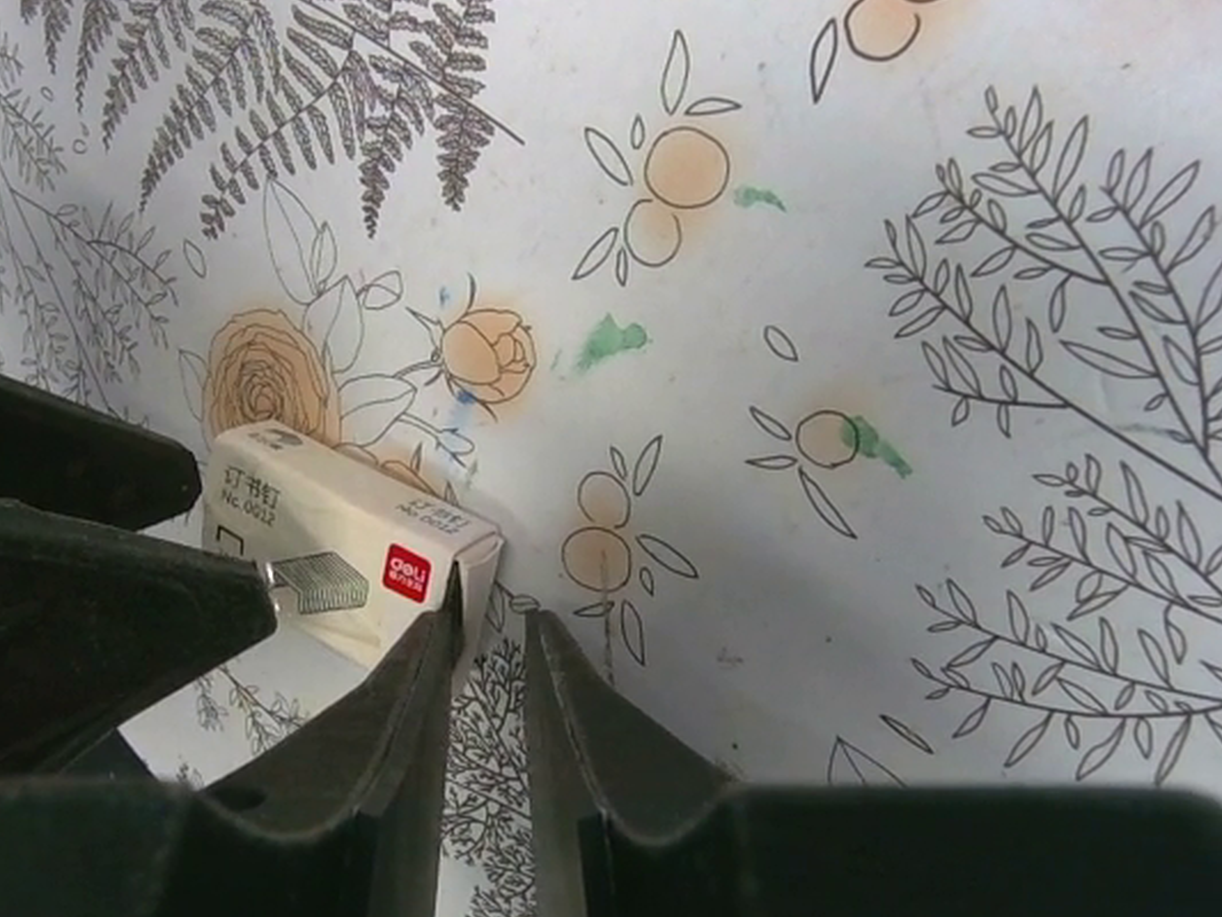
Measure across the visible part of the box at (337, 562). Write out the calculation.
Physical size ~ 3.2 cm
Edge pixels: (305, 632), (380, 472)
Apparent size = sqrt((380 - 305)**2 + (632 - 472)**2) = 177 px
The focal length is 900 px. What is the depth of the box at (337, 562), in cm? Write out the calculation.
Depth = focal length * physical size / apparent size = 900 * 3.2 / 177 = 16.3 cm
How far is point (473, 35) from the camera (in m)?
0.142
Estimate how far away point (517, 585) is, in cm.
15.8
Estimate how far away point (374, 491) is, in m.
0.158
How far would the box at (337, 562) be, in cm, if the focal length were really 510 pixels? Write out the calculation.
Depth = focal length * physical size / apparent size = 510 * 3.2 / 177 = 9.2 cm
